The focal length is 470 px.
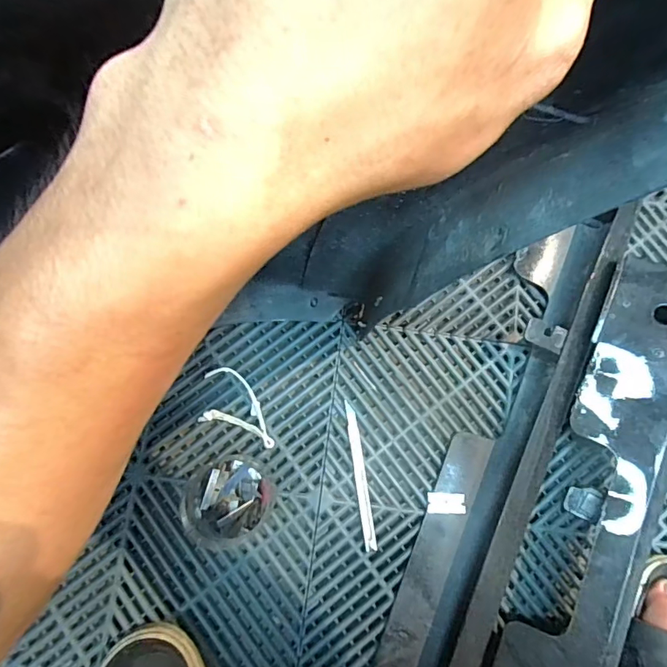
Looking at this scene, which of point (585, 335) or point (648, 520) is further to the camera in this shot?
point (585, 335)

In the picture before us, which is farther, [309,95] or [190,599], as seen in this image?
[190,599]

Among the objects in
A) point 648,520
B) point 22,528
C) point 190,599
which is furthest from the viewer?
point 190,599

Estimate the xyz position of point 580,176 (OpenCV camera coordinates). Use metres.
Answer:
(0.111, -0.070, 0.209)

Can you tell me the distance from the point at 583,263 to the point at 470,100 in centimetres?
52.9

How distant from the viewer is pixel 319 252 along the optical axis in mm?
433

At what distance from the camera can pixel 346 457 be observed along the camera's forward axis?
0.515 metres

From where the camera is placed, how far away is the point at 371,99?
86 mm

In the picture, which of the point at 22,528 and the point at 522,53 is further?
the point at 22,528

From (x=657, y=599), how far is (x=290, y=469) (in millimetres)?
393

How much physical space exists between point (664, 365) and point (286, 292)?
1.306 ft

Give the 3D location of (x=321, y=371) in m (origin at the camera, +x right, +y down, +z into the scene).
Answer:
(-0.014, 0.043, 0.533)

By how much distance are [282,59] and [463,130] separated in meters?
0.041

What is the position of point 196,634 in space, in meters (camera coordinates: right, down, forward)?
(-0.142, 0.312, 0.484)

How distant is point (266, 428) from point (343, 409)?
0.087 meters

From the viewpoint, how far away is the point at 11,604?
130mm

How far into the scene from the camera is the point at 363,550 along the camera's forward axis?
49.6 centimetres

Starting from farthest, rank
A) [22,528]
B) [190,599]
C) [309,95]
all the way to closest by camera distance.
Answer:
[190,599] → [22,528] → [309,95]

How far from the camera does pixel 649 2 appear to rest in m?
0.151

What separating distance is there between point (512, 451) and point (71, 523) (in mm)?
473

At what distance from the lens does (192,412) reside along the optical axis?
52.0 cm

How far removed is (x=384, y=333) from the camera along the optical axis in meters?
0.540

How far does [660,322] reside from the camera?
18.74 inches
